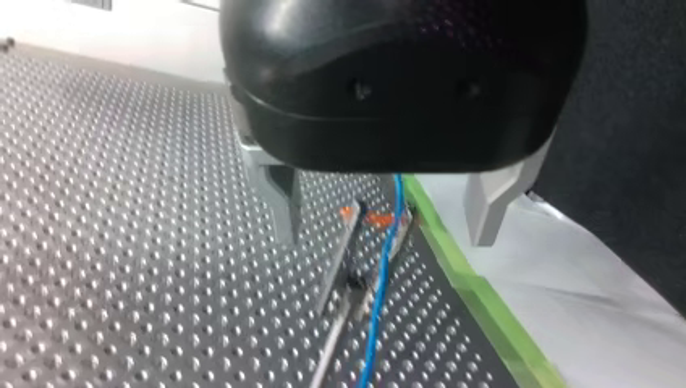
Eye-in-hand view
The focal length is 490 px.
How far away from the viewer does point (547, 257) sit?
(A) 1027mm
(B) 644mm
B

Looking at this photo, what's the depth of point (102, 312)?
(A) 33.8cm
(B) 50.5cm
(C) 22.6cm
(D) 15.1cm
A

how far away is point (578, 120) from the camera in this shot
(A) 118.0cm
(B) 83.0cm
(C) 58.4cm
B

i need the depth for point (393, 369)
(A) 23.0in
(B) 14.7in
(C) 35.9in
B

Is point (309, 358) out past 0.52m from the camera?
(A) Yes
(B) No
B

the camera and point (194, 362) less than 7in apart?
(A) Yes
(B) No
B

